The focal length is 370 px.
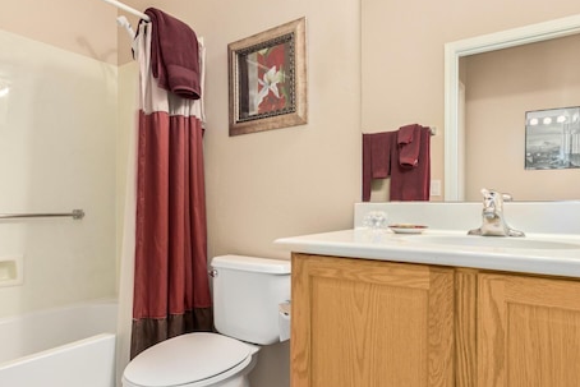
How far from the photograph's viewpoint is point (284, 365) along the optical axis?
1657 mm

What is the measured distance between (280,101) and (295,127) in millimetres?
144

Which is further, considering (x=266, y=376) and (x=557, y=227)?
(x=266, y=376)

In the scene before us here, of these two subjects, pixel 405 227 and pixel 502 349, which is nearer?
pixel 502 349

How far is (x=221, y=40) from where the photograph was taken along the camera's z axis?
6.11 ft

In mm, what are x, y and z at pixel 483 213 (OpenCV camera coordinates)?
(578, 64, 1185)

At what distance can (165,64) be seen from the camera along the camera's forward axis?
161 cm

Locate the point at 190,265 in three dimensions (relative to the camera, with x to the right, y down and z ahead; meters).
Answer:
(-0.47, 0.34, 1.72)

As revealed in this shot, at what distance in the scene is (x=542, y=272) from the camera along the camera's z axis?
0.72 meters

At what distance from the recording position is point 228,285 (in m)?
1.54

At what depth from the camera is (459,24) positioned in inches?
53.5

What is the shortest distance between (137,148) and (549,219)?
5.05 ft

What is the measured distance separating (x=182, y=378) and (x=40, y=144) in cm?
153

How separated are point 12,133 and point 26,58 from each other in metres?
0.41

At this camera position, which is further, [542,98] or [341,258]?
[542,98]

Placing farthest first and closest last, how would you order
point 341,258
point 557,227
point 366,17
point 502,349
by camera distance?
1. point 366,17
2. point 557,227
3. point 341,258
4. point 502,349

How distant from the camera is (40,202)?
1.91 metres

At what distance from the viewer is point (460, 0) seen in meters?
1.35

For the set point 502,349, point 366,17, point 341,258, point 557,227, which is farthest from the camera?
point 366,17

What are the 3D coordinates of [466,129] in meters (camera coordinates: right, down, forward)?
(0.59, -0.22, 1.34)

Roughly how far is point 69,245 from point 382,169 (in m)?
1.75

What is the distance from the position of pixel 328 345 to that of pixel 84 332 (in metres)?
1.67

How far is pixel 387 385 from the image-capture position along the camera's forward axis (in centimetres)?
86
